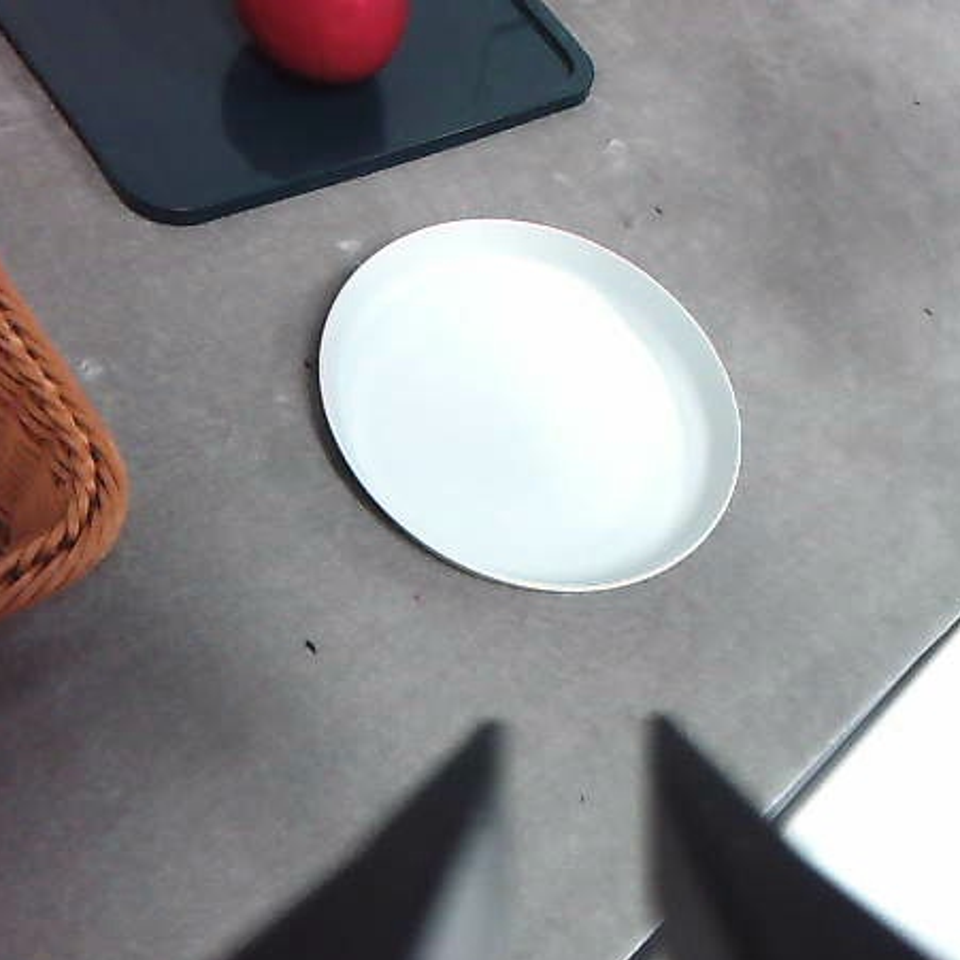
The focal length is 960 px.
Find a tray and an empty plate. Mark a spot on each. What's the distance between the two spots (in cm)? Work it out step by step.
Tray: at (160, 109), depth ≈ 42.8 cm
Empty plate: at (531, 403), depth ≈ 42.6 cm
Gap in the image plane ≈ 20.8 cm
Depth gap = 42.8 - 42.6 = 0.2 cm
Distance = √(gap in the image plane² + depth gap²) = √(20.8² + 0.2²) = 20.8 cm
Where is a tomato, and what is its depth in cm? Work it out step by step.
Pixel: (324, 32)
Edge pixels: (256, 41), (401, 41)
Size in pixels = 401 - 256 = 145 px
Physical size ≈ 6.5 cm
Depth = focal length × physical size / size in pixels = 960 × 6.5 / 145 = 43.0 cm
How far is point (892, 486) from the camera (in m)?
0.481
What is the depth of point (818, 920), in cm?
7.6
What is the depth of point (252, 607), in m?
0.347
